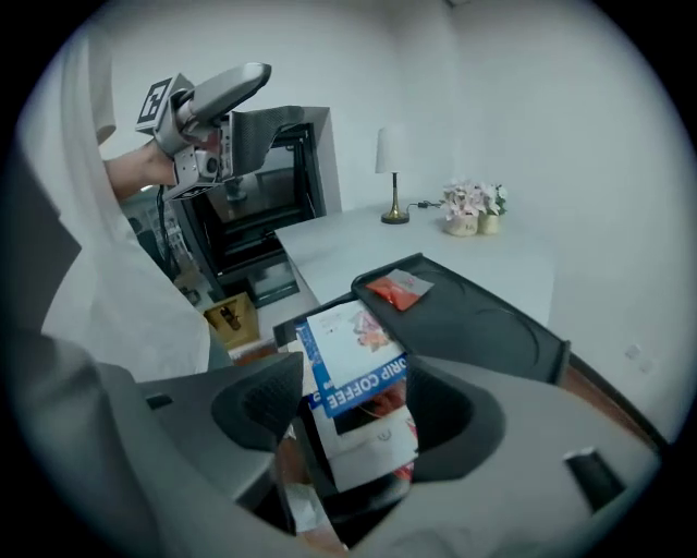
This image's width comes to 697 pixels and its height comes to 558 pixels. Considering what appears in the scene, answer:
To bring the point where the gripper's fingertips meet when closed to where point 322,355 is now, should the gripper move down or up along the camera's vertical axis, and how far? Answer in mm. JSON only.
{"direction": "down", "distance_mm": 30}

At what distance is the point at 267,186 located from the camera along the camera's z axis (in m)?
1.370

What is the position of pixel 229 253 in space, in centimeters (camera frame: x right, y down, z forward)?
(-104.1, -19.7, 120.2)

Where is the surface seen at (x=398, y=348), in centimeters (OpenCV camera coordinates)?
(4.9, 7.5, 16.0)

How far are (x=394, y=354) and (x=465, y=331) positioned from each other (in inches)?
3.01

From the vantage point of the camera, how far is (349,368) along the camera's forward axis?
5.75 inches

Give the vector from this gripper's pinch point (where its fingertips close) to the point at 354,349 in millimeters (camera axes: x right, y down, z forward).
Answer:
(10, 23, 56)

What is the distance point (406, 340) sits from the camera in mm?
147

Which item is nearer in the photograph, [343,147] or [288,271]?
[343,147]

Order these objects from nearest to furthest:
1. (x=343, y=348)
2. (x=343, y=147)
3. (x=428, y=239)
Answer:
(x=343, y=348) → (x=428, y=239) → (x=343, y=147)

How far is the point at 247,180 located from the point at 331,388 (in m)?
1.784

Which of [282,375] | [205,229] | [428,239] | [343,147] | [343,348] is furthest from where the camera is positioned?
[205,229]

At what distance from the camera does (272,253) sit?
1145 millimetres

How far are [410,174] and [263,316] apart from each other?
155.5 centimetres

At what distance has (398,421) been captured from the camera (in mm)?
119

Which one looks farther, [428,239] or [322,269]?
[428,239]

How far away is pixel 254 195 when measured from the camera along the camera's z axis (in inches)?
53.22

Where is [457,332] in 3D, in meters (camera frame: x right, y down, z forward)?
(0.107, 0.057, 0.143)

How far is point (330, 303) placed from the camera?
22.0 cm

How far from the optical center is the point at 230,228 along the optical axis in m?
1.327

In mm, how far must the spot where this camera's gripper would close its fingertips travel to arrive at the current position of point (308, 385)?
86

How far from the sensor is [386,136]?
18.79 inches

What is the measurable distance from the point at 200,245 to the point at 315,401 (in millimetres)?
1221

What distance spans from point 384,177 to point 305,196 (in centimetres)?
64.7

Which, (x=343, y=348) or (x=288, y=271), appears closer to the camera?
(x=343, y=348)

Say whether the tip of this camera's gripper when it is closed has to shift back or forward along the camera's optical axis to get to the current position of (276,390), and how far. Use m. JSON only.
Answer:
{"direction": "back", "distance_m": 0.043}

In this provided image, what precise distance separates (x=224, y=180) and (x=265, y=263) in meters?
1.065
